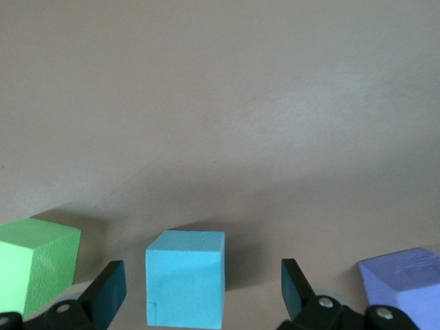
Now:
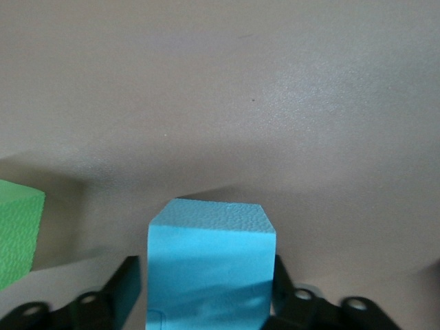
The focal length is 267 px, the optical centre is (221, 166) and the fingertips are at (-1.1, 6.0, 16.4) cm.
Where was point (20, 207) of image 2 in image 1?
[67, 241]
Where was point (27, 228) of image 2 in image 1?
[70, 255]
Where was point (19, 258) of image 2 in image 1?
[66, 275]
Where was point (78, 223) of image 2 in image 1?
[103, 250]
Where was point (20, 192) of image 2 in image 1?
[65, 231]
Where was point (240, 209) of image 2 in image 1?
[208, 236]
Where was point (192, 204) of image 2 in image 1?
[177, 234]
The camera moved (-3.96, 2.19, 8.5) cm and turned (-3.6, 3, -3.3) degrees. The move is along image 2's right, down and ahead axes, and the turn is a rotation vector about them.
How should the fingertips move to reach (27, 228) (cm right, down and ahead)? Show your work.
Match in image 1: (70, 255)
Lens distortion: small
With the camera's turn undone = (70, 255) rotated by (3.6, -3, 3.3) degrees = (49, 230)
Parallax in x = 49 - 27 = 22 px
Pixels from centre = 49 - 221 = -172 px
Depth = (focal length × move right - pixels from centre × move ahead) / parallax = (267 × (-3.96) - (-172) × 8.5) / 22 = (-1057.32 - (-1462)) / 22 = 404.68 / 22 = 18.4 cm
Right of the camera ≈ -13.5 cm
Down from the camera ≈ 4.3 cm
Offset = (right, down, depth) - fingertips = (-13.5, 4.3, 18.4) - (-1.1, 6.0, 16.4) = (-12.4, -1.7, 2.0) cm
Between the fingers? no
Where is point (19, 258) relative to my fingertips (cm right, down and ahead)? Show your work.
Match in image 1: (66, 275)
Lens distortion: small
With the camera's turn undone = (66, 275) rotated by (3.6, -3, 3.3) degrees = (45, 250)
Parallax in x = 45 - 19 = 26 px
Pixels from centre = 45 - 221 = -176 px
Depth = (focal length × move right - pixels from centre × move ahead) / parallax = (267 × (-3.96) - (-176) × 8.5) / 26 = (-1057.32 - (-1496)) / 26 = 438.68 / 26 = 16.9 cm
Right of the camera ≈ -13.0 cm
Down from the camera ≈ 6.0 cm
Offset = (right, down, depth) - fingertips = (-13.0, 6.0, 16.9) - (-1.1, 6.0, 16.4) = (-11.9, 0.0, 0.5) cm
Between the fingers? no
